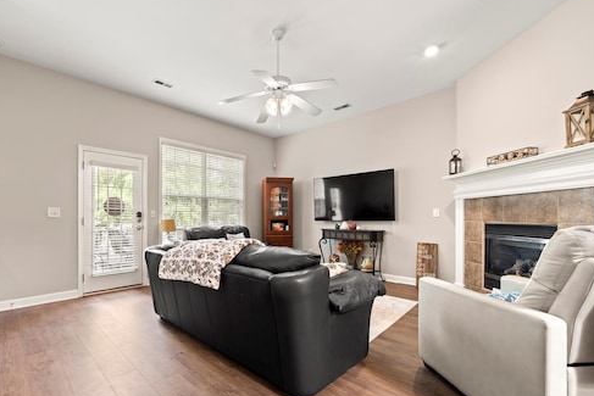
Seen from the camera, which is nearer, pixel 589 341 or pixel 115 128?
pixel 589 341

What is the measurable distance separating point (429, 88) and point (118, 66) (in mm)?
4260

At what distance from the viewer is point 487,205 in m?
3.66

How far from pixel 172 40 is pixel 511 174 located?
3913mm

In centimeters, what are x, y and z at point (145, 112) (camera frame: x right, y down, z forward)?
(-243, -133, 428)

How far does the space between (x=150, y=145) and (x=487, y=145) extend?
15.4 feet

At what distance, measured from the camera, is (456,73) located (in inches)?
159

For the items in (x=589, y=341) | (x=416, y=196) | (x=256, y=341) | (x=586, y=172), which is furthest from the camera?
(x=416, y=196)

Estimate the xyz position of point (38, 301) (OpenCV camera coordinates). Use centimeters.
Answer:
(-317, 127, 295)

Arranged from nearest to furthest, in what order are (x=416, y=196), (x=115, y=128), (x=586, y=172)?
(x=586, y=172), (x=115, y=128), (x=416, y=196)

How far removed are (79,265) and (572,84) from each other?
5734mm

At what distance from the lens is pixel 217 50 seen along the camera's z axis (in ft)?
10.4

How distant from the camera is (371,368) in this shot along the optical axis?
189cm

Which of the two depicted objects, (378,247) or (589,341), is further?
(378,247)

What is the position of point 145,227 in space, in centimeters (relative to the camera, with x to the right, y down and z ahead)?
(-240, 47, 408)

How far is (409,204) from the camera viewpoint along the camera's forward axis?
4716mm

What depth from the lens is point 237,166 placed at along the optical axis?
227 inches

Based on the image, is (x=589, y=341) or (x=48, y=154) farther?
(x=48, y=154)

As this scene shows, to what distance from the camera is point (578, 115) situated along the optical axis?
2.71 meters

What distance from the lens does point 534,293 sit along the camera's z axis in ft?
4.44

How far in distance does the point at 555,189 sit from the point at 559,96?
0.88 meters

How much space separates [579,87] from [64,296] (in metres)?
5.94

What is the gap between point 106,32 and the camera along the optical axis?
2.78 m
